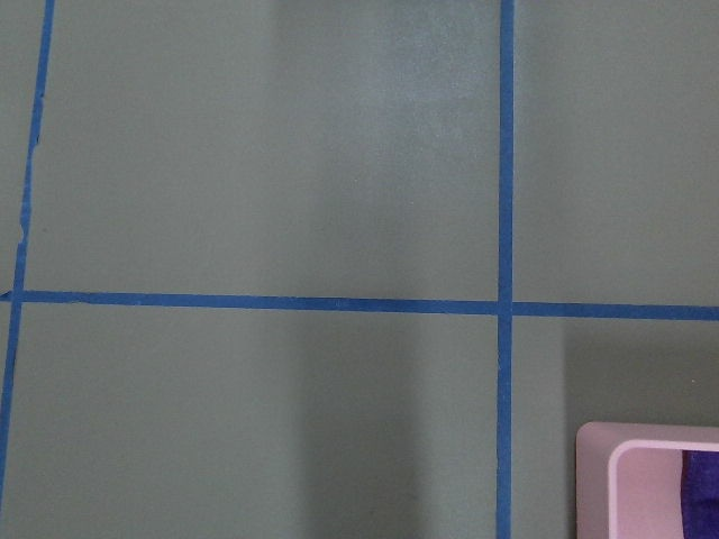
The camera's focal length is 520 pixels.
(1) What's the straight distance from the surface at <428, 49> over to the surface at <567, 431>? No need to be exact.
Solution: About 306 mm
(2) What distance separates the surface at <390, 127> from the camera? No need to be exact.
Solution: About 409 mm
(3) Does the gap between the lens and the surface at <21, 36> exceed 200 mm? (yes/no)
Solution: Yes
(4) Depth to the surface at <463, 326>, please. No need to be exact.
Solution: About 385 mm
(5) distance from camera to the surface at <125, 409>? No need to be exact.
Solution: About 417 mm
